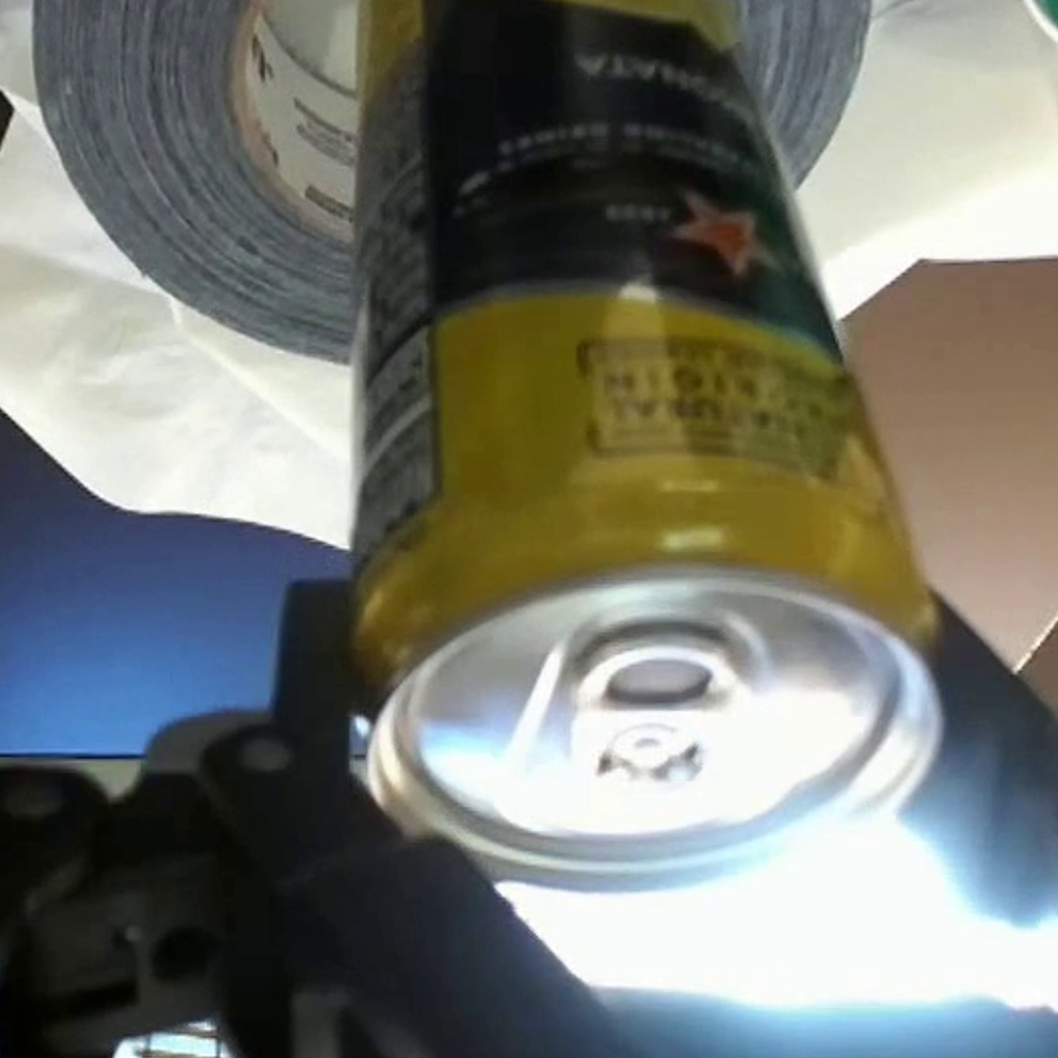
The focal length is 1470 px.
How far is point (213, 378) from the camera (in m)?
0.396
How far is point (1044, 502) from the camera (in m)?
0.449
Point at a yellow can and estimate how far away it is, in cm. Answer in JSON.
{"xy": [631, 549], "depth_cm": 12.9}
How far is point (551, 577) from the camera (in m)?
0.130
